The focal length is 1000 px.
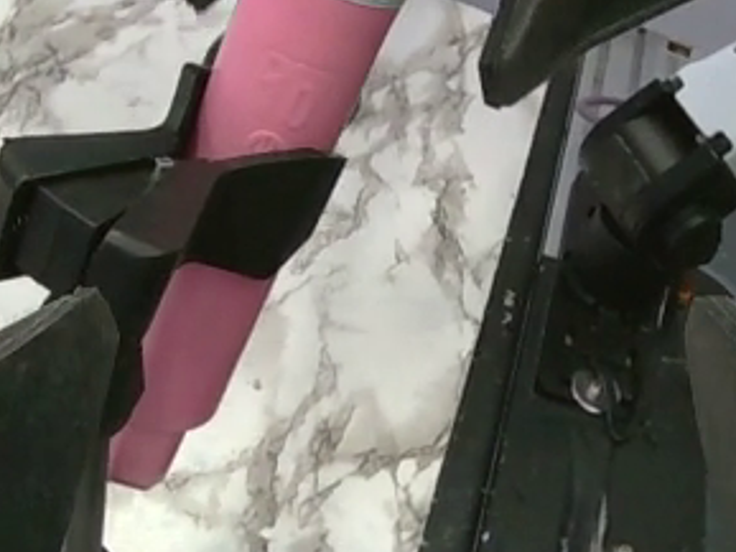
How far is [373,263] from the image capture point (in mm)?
616

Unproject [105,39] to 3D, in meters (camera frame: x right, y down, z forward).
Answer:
(-0.178, -0.162, 0.686)

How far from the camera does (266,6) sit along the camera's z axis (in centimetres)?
21.4

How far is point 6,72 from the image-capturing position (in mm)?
645

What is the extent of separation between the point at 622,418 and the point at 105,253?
0.451 metres

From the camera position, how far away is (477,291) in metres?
0.622

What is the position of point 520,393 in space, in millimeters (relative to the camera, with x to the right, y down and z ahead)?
(89, 67, 580)

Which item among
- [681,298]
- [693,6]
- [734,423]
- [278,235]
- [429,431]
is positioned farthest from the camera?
[693,6]

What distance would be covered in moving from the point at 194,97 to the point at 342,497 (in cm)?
32.7

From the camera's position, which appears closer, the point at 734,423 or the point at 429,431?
the point at 734,423

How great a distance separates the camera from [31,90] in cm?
64.1

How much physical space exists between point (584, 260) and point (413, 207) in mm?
118

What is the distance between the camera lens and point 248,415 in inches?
20.96

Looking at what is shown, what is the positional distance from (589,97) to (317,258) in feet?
0.956

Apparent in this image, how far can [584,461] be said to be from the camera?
1.832 feet

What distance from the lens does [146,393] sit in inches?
10.60

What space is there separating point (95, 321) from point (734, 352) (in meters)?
0.090

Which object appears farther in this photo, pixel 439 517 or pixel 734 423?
pixel 439 517

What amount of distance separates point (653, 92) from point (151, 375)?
0.369 m

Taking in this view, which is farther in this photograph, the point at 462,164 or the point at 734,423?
the point at 462,164

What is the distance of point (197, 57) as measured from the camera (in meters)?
0.696

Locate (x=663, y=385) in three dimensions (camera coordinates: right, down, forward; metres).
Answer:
(0.180, 0.066, 0.602)

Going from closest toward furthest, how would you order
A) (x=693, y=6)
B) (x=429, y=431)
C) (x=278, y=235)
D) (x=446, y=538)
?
(x=278, y=235) < (x=446, y=538) < (x=429, y=431) < (x=693, y=6)
